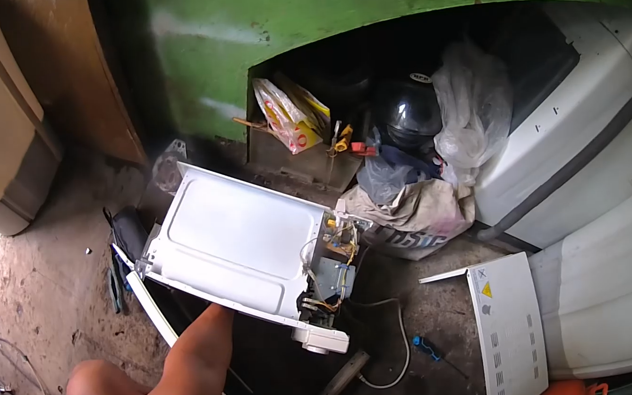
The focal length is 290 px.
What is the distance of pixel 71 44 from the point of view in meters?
0.413

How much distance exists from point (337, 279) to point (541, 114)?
0.613 m

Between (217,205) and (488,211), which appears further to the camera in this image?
(488,211)

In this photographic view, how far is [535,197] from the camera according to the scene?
0.583 metres

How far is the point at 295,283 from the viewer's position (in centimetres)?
55.4

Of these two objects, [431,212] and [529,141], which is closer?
[529,141]

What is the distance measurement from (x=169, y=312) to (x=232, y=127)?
0.511 meters

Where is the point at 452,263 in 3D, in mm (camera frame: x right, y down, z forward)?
(475, 226, 913)

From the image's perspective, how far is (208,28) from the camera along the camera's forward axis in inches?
18.66

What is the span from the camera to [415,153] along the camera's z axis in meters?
0.772

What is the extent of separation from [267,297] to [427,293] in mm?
562

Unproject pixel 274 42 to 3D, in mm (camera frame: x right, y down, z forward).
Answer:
(-75, -292, 488)

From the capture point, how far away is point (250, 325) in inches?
26.36

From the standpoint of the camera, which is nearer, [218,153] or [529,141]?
[529,141]

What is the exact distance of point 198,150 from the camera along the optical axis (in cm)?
86.1

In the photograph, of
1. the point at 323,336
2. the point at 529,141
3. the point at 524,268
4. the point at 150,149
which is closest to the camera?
the point at 323,336

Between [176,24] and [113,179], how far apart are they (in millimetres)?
644

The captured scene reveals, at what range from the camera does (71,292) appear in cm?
60.4

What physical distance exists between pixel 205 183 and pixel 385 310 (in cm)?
59.6

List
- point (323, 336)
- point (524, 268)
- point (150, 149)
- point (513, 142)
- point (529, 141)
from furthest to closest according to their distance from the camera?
point (150, 149)
point (524, 268)
point (513, 142)
point (529, 141)
point (323, 336)

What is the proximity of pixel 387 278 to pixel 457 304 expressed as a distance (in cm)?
28.7

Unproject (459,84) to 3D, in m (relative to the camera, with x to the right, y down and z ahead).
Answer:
(0.363, -0.286, 0.630)

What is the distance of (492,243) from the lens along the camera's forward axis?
98.0cm
